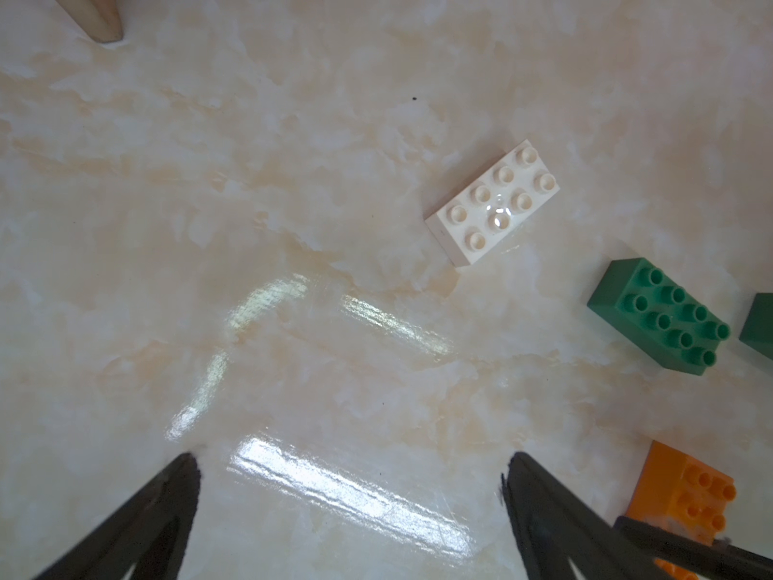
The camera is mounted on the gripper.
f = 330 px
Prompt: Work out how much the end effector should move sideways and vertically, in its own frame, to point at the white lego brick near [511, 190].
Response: Right by 81 mm; up by 52 mm

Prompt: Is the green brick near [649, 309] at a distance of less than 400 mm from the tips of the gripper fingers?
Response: Yes

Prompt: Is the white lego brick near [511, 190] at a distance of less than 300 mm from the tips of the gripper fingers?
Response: Yes

